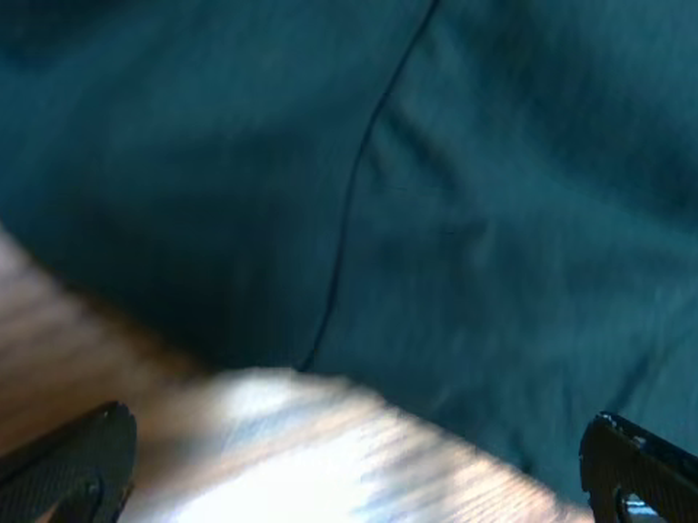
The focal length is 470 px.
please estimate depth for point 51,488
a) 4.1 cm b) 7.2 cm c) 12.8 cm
b

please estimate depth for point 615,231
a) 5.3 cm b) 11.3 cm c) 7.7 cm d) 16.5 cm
d

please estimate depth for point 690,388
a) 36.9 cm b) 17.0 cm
b

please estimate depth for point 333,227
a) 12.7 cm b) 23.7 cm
a

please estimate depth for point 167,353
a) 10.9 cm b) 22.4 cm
a

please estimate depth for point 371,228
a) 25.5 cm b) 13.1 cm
b

